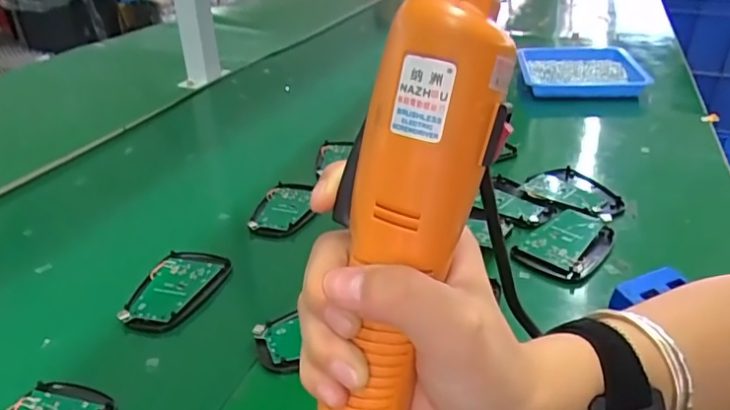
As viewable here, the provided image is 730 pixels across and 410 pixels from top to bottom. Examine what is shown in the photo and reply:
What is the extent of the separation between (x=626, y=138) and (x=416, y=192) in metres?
0.599

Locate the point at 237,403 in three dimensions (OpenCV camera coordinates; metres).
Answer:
(-0.081, 0.127, 0.353)

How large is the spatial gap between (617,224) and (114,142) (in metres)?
0.617

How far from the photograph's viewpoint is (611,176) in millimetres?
589

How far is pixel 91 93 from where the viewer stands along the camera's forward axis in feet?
3.741

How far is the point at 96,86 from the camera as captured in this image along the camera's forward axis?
1.133 metres

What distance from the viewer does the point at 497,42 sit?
165 mm

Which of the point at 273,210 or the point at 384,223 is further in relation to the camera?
the point at 273,210

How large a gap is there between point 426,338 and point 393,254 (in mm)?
29

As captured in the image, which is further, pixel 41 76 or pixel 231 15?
pixel 231 15

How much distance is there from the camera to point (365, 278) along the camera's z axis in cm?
17.8

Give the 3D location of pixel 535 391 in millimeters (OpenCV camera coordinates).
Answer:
(64, 71, 209)

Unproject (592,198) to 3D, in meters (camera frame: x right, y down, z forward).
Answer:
(0.221, -0.006, 0.538)

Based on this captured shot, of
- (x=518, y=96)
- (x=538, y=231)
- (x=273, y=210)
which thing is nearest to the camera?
(x=538, y=231)

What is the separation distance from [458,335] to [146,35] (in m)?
1.106

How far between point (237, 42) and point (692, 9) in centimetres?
122.3

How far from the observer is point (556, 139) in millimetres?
837

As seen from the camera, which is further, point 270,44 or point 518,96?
point 270,44

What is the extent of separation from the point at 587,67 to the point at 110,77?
0.924 meters

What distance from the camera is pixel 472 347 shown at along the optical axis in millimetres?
177

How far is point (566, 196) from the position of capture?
55.1 centimetres

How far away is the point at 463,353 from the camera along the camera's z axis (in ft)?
0.577

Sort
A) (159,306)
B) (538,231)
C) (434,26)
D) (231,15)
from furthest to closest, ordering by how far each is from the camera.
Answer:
(231,15) → (538,231) → (159,306) → (434,26)
